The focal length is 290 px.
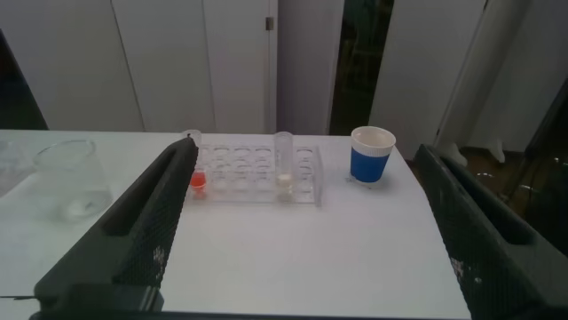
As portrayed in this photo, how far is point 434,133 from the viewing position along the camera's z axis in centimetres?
163.8

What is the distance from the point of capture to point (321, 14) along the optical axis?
3.730 feet

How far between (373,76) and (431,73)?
1.442 metres

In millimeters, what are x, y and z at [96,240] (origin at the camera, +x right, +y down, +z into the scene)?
(-48, 20, 73)

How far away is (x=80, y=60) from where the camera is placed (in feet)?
4.170

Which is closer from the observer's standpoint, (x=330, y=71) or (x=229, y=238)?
(x=229, y=238)

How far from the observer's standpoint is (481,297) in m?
0.079

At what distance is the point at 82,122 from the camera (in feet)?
4.562

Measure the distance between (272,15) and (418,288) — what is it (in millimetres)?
964

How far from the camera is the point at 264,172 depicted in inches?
18.71

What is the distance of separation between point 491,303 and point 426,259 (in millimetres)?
378

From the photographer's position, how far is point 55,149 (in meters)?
0.443

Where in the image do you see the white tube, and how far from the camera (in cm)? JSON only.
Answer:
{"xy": [284, 164], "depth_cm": 46.6}

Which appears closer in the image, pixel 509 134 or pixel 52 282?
pixel 52 282

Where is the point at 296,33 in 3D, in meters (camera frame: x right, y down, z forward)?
(0.064, -0.552, 1.221)

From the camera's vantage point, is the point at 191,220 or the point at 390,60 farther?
the point at 390,60

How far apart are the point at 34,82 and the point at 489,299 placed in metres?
1.642

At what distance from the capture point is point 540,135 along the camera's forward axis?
3.072 feet
